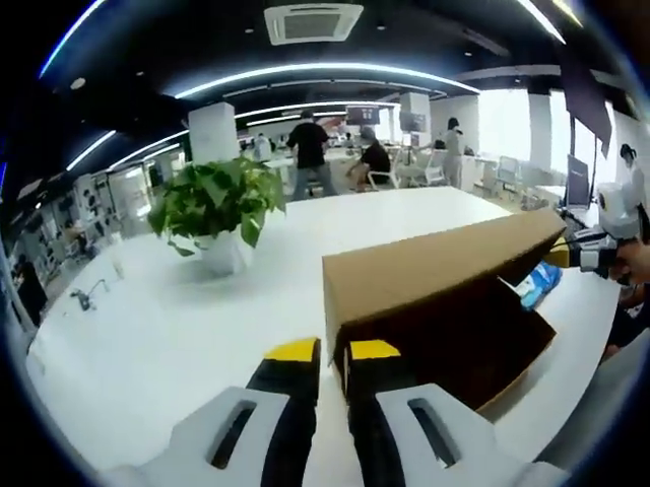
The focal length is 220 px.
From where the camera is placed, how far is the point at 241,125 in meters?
5.27

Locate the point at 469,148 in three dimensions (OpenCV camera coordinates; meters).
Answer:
(2.987, -2.031, 3.674)

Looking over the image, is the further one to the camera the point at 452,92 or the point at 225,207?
the point at 452,92

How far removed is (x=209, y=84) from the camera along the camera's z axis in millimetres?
2733

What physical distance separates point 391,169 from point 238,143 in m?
4.34

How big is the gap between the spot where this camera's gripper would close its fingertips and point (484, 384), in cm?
27.1

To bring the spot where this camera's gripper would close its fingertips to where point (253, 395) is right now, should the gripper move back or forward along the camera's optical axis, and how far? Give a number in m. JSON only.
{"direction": "back", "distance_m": 0.067}

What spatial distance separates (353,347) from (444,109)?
6835 millimetres

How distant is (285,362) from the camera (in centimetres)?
8.3

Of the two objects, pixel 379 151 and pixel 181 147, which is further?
pixel 181 147

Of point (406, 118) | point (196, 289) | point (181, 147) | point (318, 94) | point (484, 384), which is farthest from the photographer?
point (318, 94)

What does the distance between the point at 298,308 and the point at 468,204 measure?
0.92 m

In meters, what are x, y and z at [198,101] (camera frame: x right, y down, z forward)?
(-3.239, -3.367, 3.590)

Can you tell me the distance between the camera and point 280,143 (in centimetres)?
576.4

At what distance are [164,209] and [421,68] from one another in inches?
207.39

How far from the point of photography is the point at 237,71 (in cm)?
276.6

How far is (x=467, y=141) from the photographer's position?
4.32 meters

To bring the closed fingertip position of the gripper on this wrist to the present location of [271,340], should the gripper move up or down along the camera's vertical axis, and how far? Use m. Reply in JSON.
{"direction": "down", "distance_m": 0.119}

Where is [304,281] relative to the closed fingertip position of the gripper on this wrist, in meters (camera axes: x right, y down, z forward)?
(-0.063, 0.040, 0.354)

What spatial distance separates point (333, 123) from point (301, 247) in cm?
595.0

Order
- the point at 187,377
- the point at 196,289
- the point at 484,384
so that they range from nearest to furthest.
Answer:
the point at 484,384 < the point at 187,377 < the point at 196,289

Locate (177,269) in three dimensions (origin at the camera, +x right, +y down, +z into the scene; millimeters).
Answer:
(-503, 90, 557)

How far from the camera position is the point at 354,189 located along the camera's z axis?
9.721 ft

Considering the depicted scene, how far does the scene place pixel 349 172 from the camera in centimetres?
294.7

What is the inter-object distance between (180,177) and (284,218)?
50.2 centimetres

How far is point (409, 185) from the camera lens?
3136 millimetres
